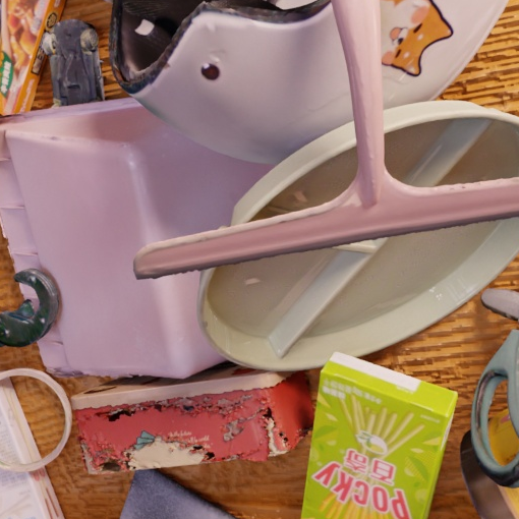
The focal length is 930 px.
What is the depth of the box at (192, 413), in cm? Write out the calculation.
Opposite edges: (76, 425), (314, 407)
True size ≈ 17.6 cm
Size in the image = √((314 − 76)² + (425 − 407)²) = 239 px
Distance from the camera = focal length × true size / size in the image = 930 × 17.6 / 239 = 68.5 cm
